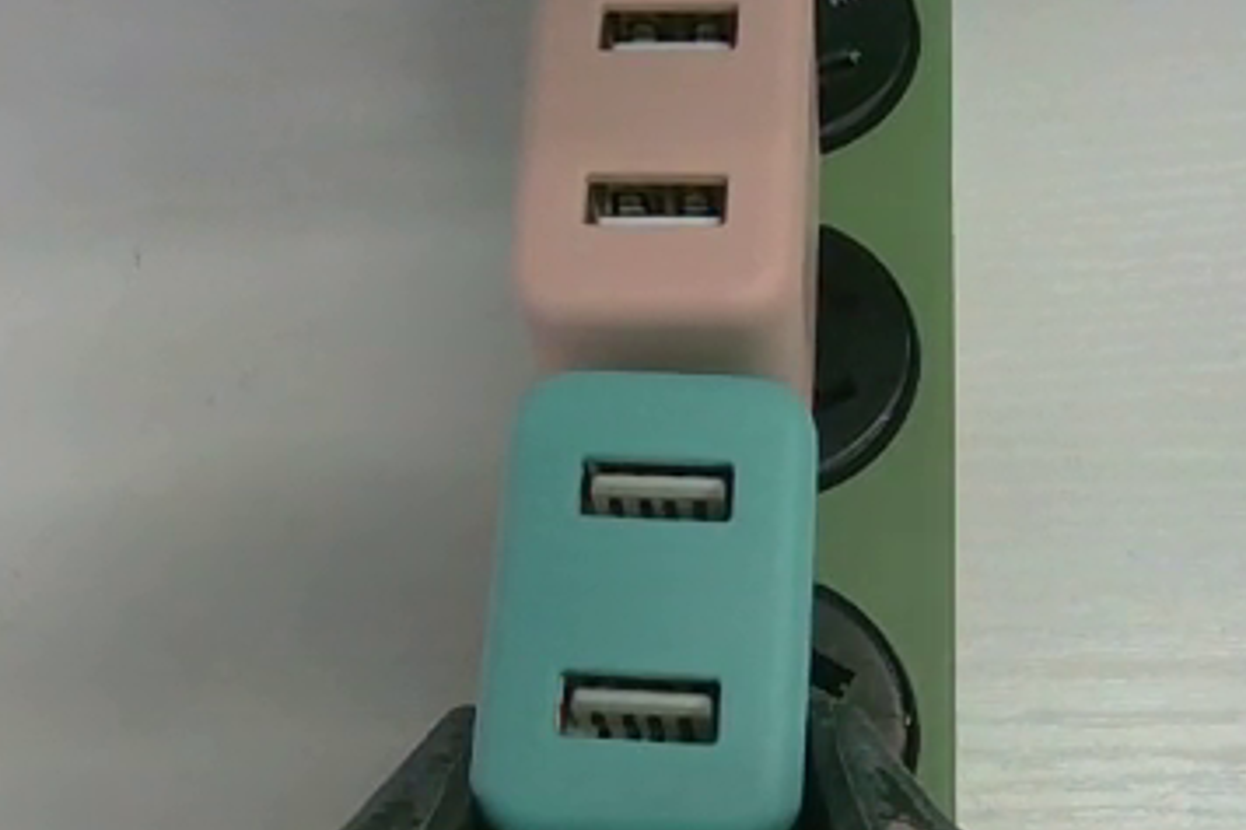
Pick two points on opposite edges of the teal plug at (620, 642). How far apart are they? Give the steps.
Real size ≈ 2.5 cm
Edges: (489, 635), (807, 652)
Size in pixels = √((807 - 489)² + (652 - 635)²) = 318 px
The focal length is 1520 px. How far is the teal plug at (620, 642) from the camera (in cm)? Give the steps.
Distance from the camera = focal length · real size / size in pixels = 1520 · 2.5 / 318 = 11.9 cm
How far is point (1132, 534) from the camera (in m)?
0.200
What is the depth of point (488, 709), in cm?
11.7
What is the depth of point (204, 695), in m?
0.205
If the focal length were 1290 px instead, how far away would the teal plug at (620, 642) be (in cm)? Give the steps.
Distance from the camera = focal length · real size / size in pixels = 1290 · 2.5 / 318 = 10.1 cm
